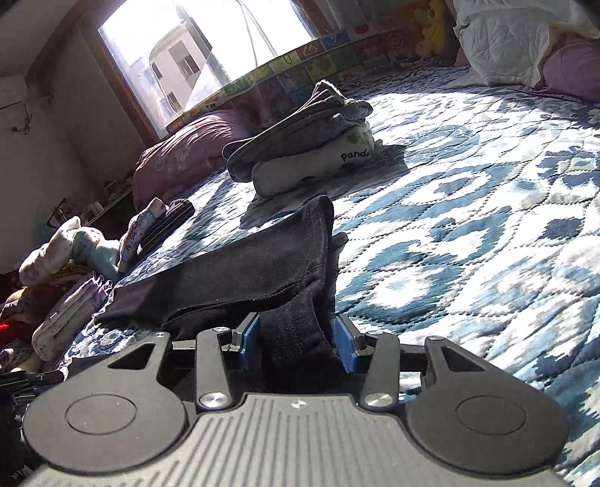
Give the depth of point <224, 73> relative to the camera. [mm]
around 1527 mm
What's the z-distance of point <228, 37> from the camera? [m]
around 1.362 m
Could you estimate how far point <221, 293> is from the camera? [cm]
around 27.9 cm
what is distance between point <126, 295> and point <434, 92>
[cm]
around 87.8 cm
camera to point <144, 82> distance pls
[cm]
around 154.7 cm
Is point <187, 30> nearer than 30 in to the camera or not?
nope
